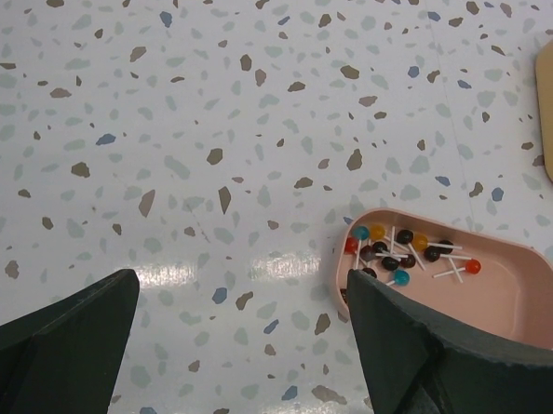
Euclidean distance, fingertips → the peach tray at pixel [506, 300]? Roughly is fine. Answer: approx. 31 cm
